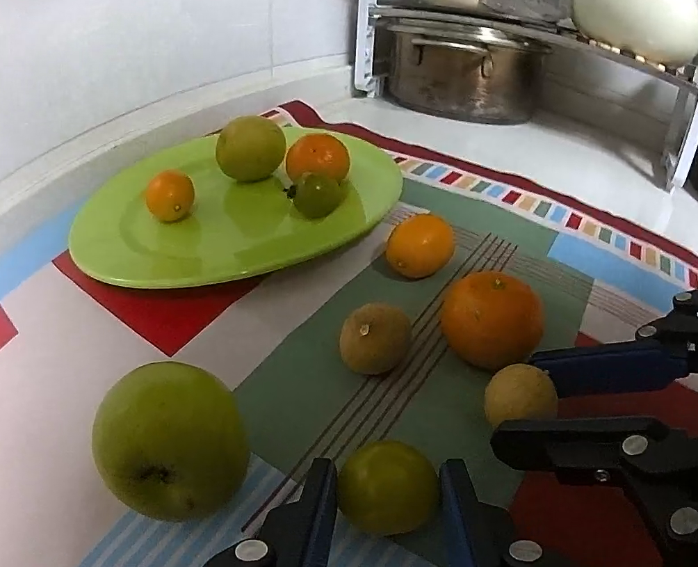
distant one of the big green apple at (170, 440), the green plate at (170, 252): green plate
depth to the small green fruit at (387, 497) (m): 0.101
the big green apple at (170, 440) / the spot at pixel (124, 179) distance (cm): 26.0
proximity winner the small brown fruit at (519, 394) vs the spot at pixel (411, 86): small brown fruit at (519, 394)
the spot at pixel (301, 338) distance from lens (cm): 18.2
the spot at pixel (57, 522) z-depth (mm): 112
